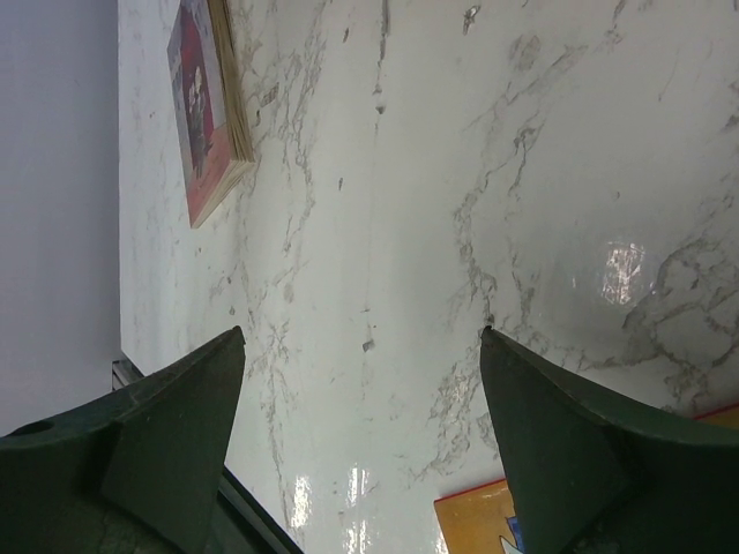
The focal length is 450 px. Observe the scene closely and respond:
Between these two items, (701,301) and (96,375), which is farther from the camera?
(96,375)

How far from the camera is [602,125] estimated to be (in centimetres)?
14.2

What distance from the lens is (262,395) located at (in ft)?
1.085

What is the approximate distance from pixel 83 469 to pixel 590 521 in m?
0.081

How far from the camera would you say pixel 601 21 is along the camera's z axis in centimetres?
14.1

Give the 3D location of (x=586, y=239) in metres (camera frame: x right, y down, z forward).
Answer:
(0.071, -0.013, 0.147)

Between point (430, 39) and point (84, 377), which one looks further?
point (84, 377)

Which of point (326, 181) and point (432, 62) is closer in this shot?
point (432, 62)

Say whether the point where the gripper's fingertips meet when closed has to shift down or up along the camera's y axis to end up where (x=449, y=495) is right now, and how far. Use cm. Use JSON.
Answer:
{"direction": "down", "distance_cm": 7.4}

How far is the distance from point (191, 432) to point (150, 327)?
51.1 cm

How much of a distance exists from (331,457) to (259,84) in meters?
0.254

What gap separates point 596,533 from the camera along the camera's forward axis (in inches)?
2.95

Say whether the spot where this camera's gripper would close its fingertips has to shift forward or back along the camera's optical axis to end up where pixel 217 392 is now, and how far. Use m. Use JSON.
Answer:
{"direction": "back", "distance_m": 0.028}

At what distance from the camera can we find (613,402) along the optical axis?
86 mm

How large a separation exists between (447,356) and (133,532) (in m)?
0.139

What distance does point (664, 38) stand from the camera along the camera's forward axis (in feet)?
0.420

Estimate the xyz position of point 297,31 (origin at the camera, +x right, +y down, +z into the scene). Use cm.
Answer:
(-4.4, -15.3, 27.8)

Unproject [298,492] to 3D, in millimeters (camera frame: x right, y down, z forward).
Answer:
(-46, 142, 297)

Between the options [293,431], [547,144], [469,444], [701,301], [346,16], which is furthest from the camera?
[293,431]

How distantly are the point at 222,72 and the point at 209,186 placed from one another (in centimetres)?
8.8

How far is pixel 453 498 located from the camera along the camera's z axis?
0.190 meters

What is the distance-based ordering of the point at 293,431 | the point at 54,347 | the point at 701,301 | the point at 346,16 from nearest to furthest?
1. the point at 701,301
2. the point at 346,16
3. the point at 293,431
4. the point at 54,347

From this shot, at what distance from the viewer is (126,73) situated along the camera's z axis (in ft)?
2.017

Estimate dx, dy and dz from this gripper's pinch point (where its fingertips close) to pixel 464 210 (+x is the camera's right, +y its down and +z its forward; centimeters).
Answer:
(4.1, -4.8, 3.5)

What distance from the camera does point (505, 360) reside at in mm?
121

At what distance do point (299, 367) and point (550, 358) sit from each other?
17.1 cm

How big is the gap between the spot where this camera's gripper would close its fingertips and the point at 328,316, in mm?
115
